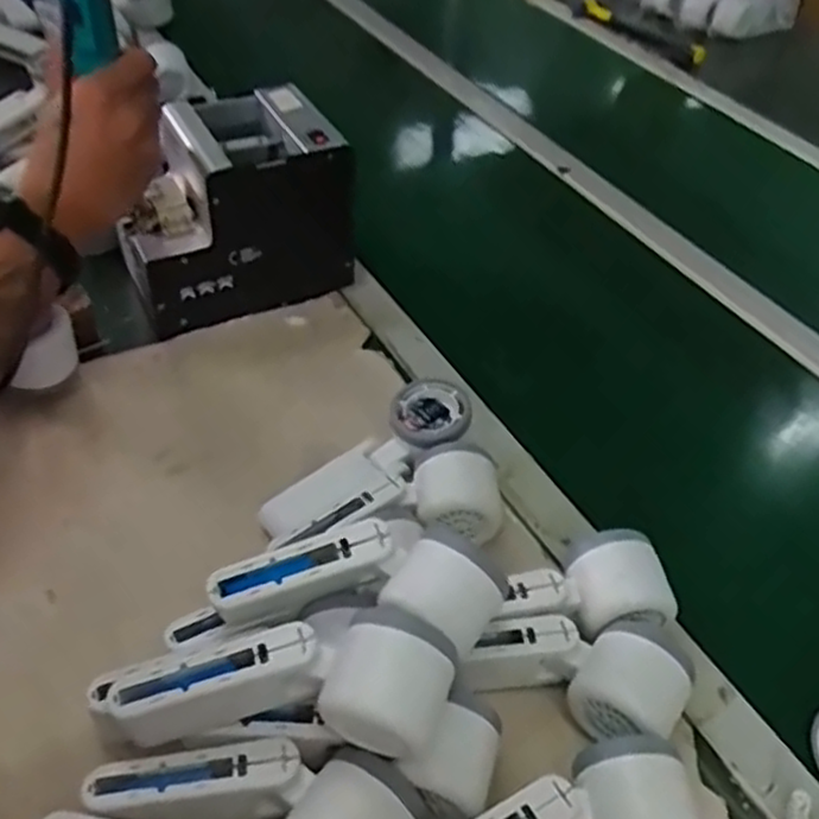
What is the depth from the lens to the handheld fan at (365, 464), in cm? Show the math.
Opposite edges: (274, 548), (462, 390)
Actual size across the view ≈ 17.4 cm
Size in pixels = √((462 - 274)² + (548 - 390)²) = 246 px
Focal length ≈ 810 px
Depth = focal length · actual size / size in pixels = 810 · 17.4 / 246 = 57.3 cm
